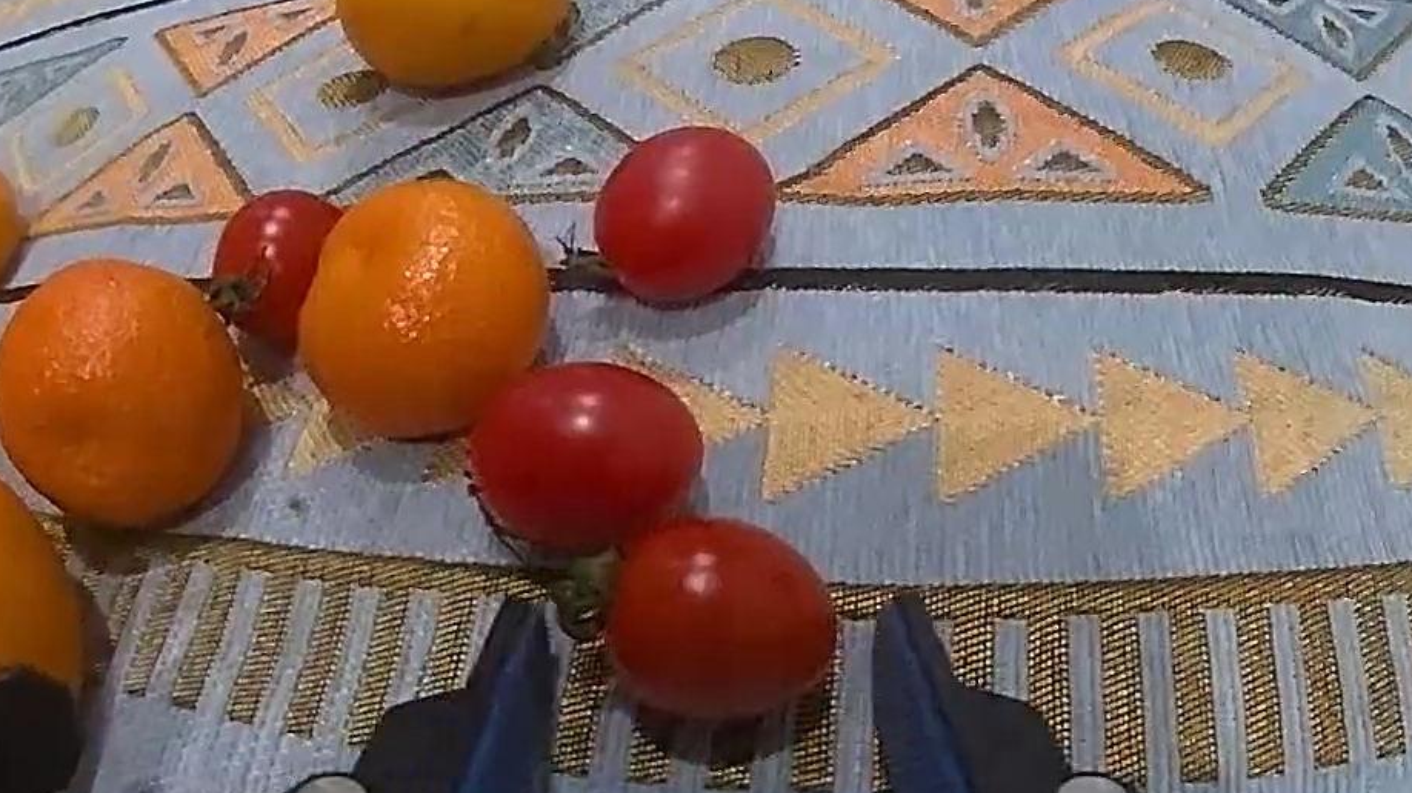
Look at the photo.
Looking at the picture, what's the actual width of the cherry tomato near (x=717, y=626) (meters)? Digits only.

0.027

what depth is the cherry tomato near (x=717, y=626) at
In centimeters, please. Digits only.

10.6

